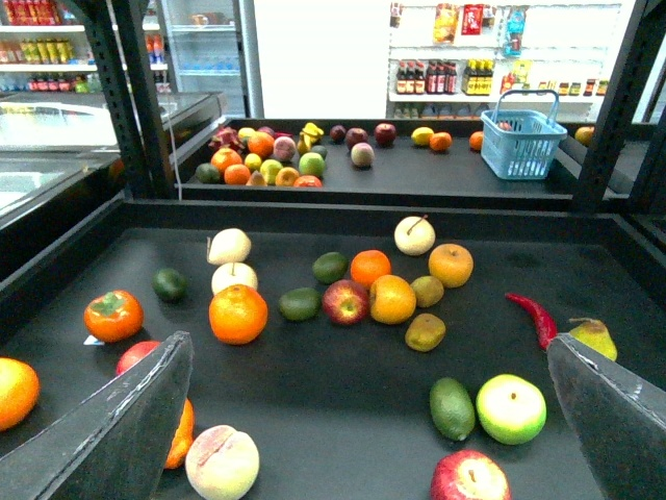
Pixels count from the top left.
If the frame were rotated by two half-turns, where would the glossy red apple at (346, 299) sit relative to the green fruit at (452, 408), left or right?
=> Left.
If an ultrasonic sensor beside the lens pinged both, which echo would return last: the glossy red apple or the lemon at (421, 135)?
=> The lemon.
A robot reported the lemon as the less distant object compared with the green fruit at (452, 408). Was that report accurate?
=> No.
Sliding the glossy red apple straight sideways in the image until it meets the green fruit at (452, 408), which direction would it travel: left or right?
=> Right.
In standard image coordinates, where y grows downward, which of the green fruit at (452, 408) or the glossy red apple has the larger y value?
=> The green fruit.
